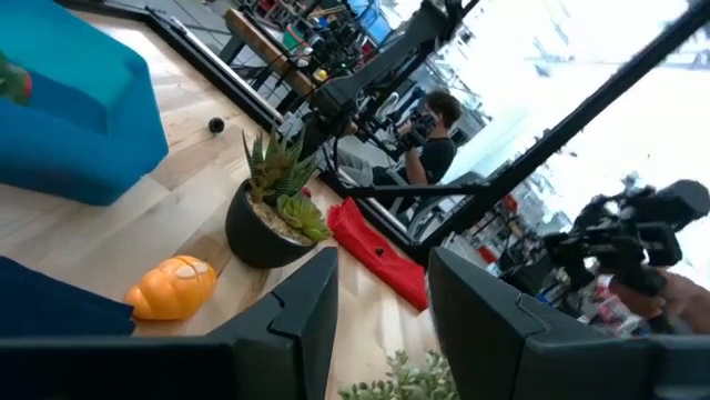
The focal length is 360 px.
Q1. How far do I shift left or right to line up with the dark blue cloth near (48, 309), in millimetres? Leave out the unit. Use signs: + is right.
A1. -185

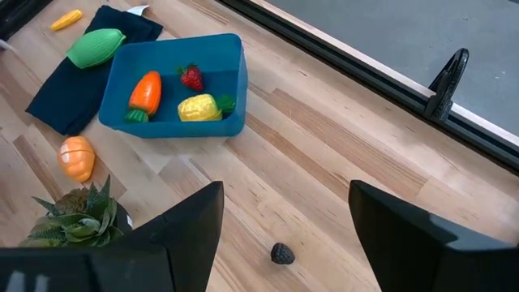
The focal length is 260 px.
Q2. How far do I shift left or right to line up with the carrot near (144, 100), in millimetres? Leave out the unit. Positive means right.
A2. -181

